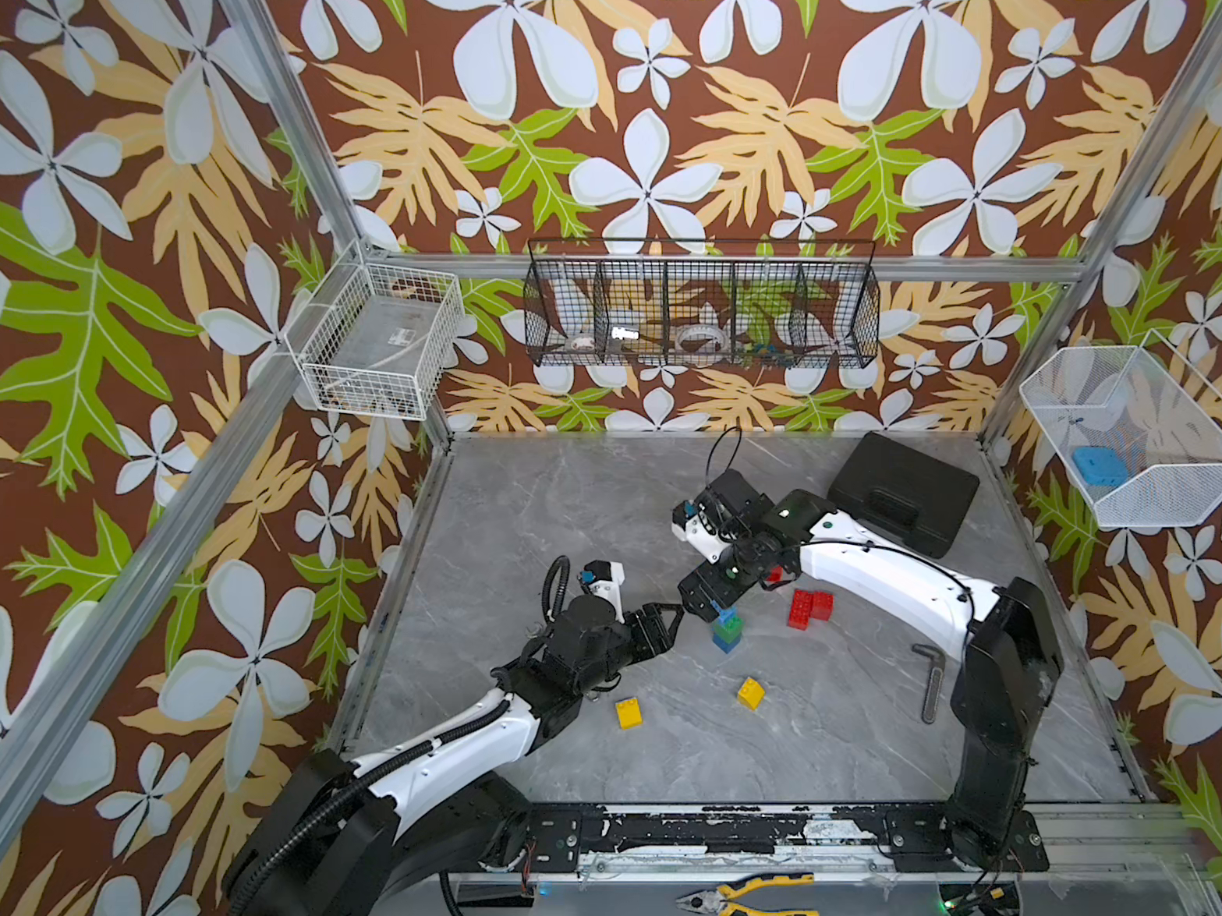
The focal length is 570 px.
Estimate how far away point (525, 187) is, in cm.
86.3
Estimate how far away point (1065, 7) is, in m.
0.705
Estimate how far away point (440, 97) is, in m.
0.776
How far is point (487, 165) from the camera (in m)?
0.839
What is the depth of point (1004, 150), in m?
0.824
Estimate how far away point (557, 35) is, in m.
0.717
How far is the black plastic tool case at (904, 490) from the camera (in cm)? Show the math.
True size: about 23.4 cm
Edge pixels: (845, 461), (962, 519)
Size in the image = sqrt((962 - 845)^2 + (519 - 461)^2) = 131 px
Depth = focal length * true size / size in the image = 570 * 23.4 / 131 = 101.8 cm
